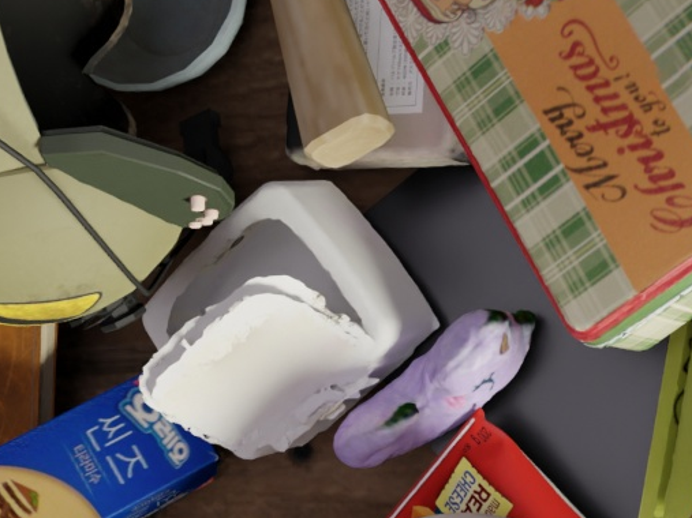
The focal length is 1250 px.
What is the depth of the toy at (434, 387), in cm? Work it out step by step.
Endpoints: (351, 466), (528, 311)
True size ~ 10.2 cm
Apparent size = sqrt((528 - 351)**2 + (466 - 311)**2) = 235 px
Depth = focal length * true size / apparent size = 1250 * 10.2 / 235 = 54.3 cm
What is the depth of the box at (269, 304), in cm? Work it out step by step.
Endpoints: (167, 419), (375, 230)
True size ~ 12.2 cm
Apparent size = sqrt((375 - 167)**2 + (419 - 230)**2) = 281 px
Depth = focal length * true size / apparent size = 1250 * 12.2 / 281 = 54.3 cm
